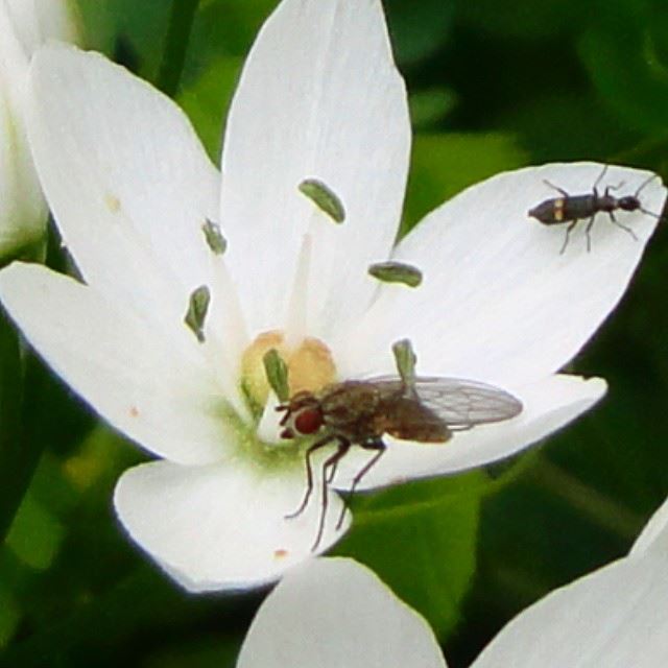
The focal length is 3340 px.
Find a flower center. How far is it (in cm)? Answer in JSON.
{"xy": [296, 360], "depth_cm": 10.4}
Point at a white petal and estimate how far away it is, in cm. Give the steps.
Pixel: (508, 279)
Edge pixels: (346, 363), (665, 194)
Span in the image = √((665 − 346)² + (363 − 194)²) = 361 px
Actual span ≈ 1.1 cm
Depth = focal length × actual span / span in the image = 3340 × 1.1 / 361 = 10.2 cm
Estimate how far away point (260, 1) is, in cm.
12.0
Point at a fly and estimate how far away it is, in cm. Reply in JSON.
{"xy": [385, 416], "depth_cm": 9.8}
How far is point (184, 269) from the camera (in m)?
0.10
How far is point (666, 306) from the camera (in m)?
0.12
